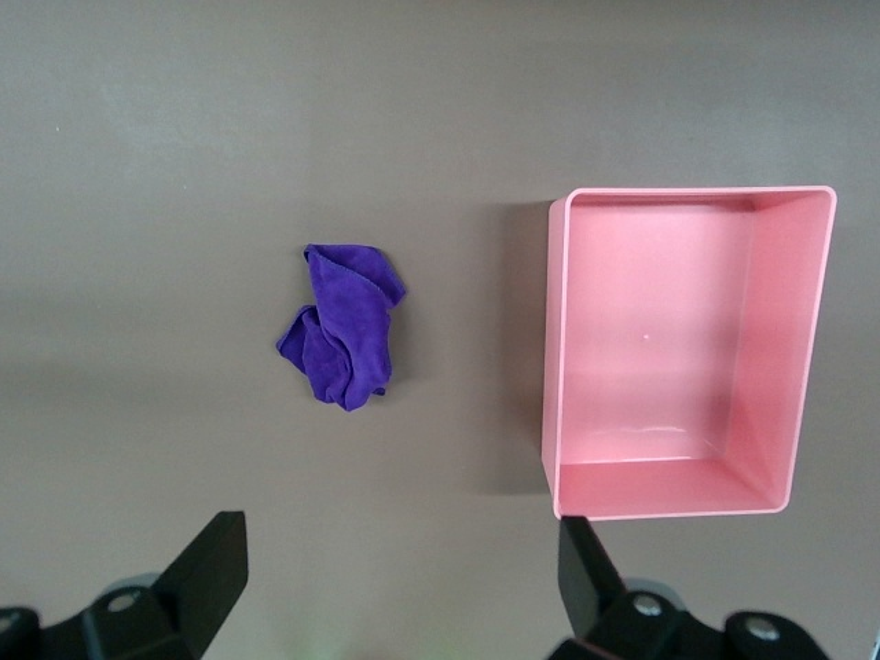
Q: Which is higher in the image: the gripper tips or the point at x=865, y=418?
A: the point at x=865, y=418
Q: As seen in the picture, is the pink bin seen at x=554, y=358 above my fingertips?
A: yes
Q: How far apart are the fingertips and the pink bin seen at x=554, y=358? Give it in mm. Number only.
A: 377
